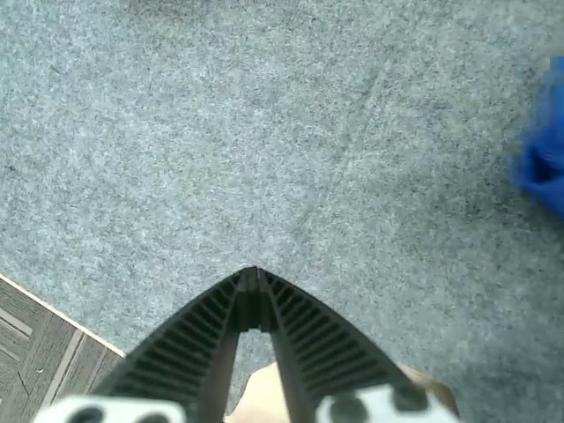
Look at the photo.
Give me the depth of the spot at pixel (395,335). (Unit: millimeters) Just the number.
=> 247
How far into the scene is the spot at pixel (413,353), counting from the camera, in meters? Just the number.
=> 0.25
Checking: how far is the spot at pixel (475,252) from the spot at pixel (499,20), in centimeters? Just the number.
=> 14
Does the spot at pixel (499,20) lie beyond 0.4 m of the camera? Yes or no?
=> No
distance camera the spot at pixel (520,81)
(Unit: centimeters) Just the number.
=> 23
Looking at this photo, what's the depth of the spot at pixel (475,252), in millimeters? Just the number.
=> 241
